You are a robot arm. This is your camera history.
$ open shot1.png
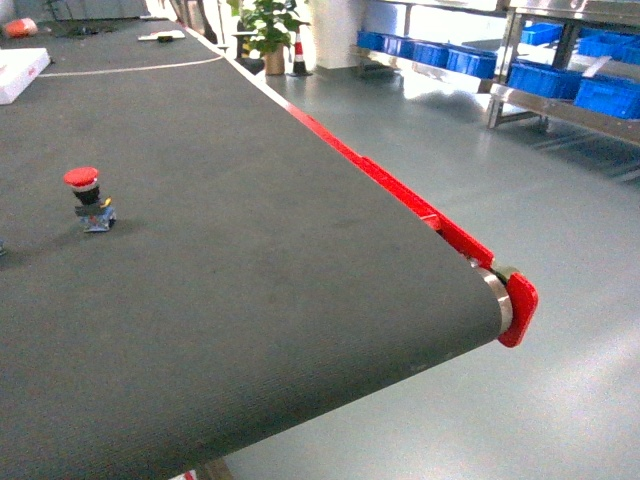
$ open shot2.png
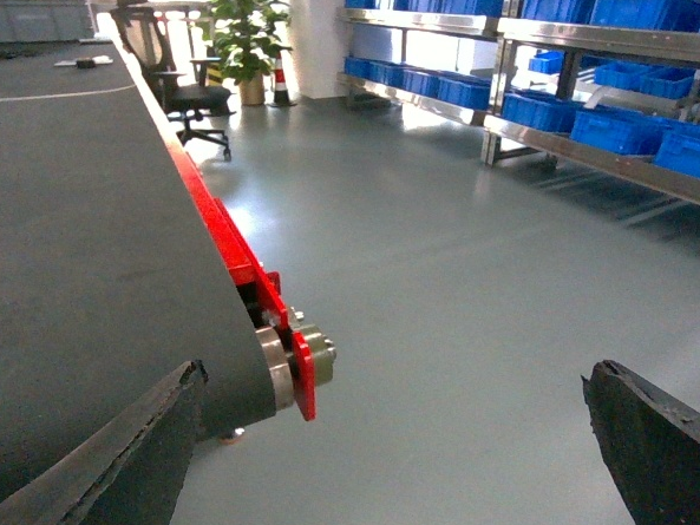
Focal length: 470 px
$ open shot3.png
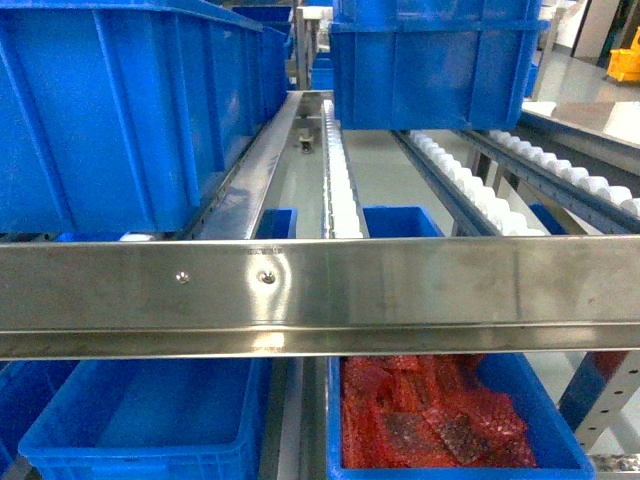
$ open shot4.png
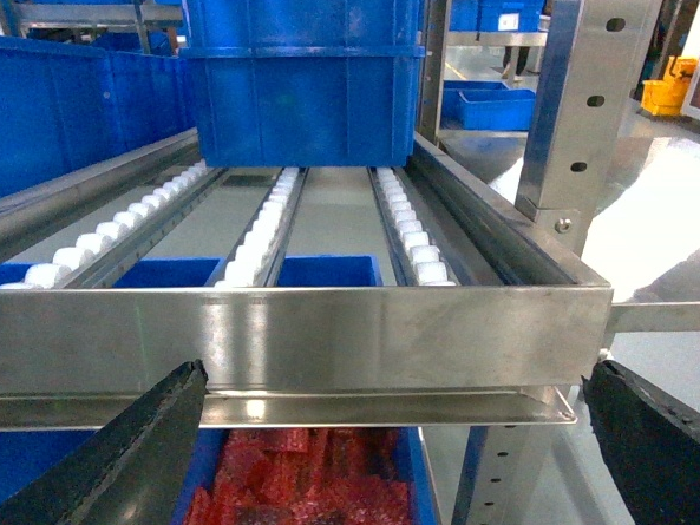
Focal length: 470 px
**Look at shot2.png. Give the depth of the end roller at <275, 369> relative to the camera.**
449 mm

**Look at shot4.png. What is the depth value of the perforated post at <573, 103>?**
339 mm

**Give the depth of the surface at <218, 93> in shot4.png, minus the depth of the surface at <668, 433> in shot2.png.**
611 mm

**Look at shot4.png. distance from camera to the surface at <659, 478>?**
80 mm

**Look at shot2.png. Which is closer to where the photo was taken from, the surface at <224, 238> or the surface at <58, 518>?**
The surface at <58, 518>

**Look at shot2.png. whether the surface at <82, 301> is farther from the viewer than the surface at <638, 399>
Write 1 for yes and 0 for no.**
1

